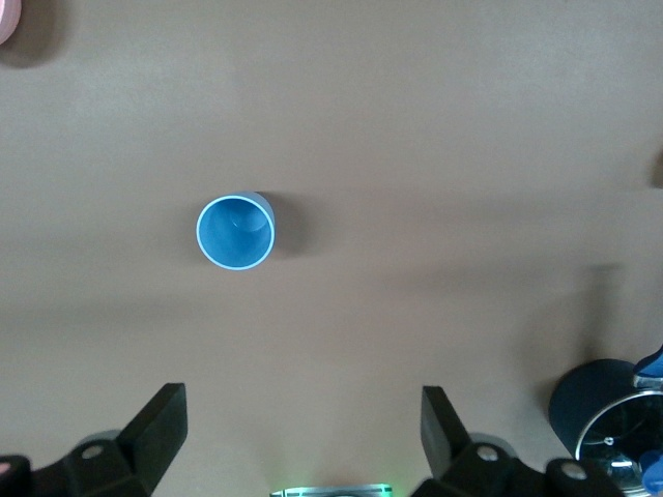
The left-right offset of the light blue cup with respect to the end effector is 0.11 m to the left.
In my own camera frame, to point at the light blue cup I have to go up.
Counting only the direction the gripper points, the light blue cup is ahead of the jaw tips by 0.34 m.
